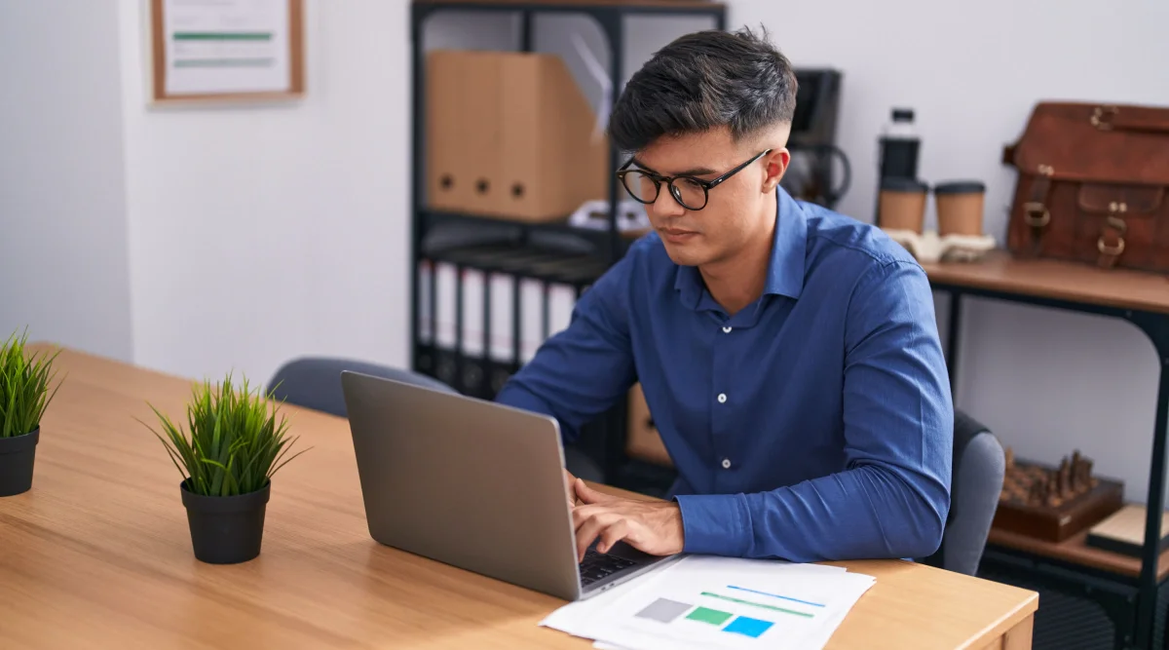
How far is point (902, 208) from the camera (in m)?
2.738
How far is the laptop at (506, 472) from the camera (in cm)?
129.8
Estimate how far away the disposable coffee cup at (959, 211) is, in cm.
268.2
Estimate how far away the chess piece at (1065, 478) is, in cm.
260.0
